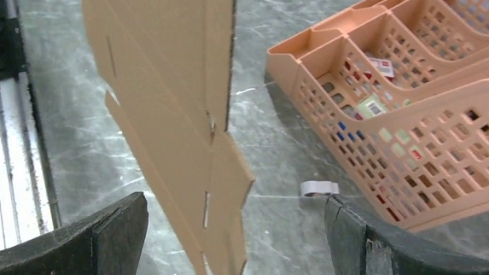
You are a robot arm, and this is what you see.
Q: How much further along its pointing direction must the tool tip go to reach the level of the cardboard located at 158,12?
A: 8.8 centimeters.
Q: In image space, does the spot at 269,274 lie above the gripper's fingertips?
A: No.
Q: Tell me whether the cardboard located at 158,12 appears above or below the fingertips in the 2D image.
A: Above.
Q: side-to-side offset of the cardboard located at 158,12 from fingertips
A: 4.4 centimeters left.
